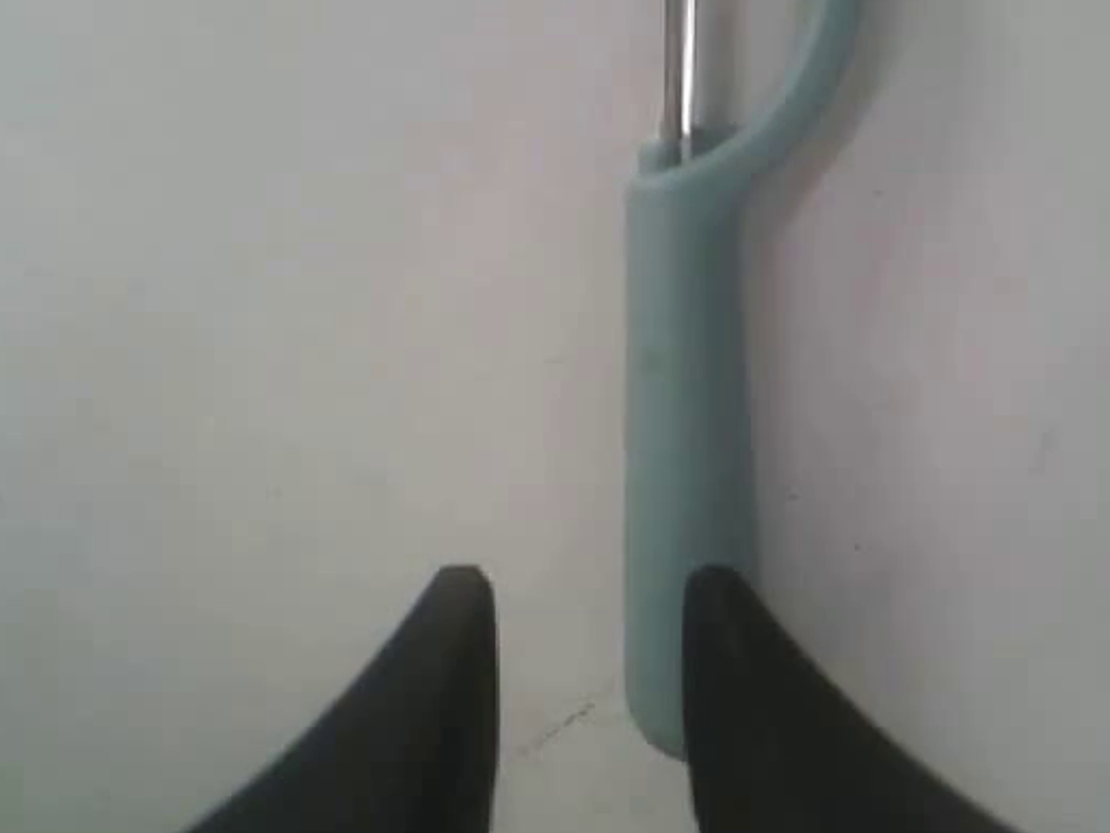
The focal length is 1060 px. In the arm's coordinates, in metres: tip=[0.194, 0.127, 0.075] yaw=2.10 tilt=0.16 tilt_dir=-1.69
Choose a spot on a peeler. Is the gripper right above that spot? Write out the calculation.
Peeler: at (686, 410)
Going straight down, the gripper lands at: (623, 519)
Offset right in the picture ≈ 0.009 m
Offset up in the picture ≈ 0.021 m
Picture right, in the arm's axes = (cos(yaw), sin(yaw)) = (cos(2.10), sin(2.10)) = (-0.505, 0.863)
Picture up, in the arm's axes = (-sin(yaw), cos(yaw)) = (-0.863, -0.505)
Move = offset right × picture right + offset up × picture up = 0.009 × (-0.505, 0.863) + 0.021 × (-0.863, -0.505) = (-0.023, -0.003) m
New position = tip + move = (0.194, 0.127) + (-0.023, -0.003) = (0.171, 0.124) m
Distance to move = √((-0.023)² + (-0.003)²) = 0.023 m
Lined up (within 0.02 m)? 0.023 ≥ 0.02, so no
